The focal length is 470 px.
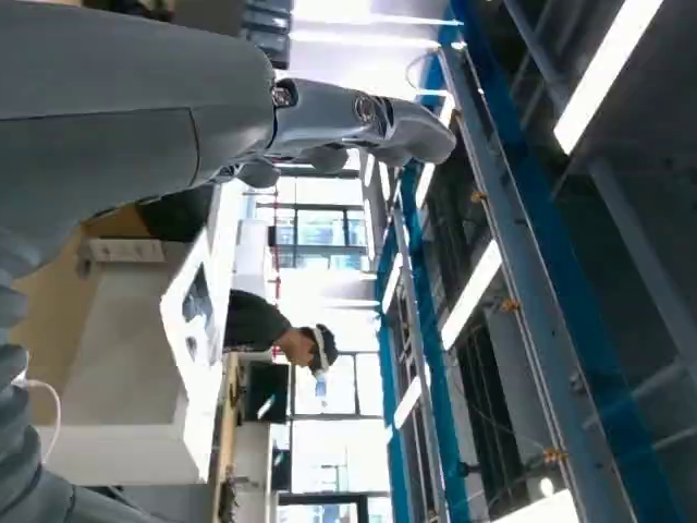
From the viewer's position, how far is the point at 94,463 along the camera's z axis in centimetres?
60.9

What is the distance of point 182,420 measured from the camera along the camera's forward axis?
61.0cm

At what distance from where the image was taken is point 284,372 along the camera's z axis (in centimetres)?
345.6

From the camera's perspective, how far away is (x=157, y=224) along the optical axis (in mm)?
807

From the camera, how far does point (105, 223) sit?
0.802 meters
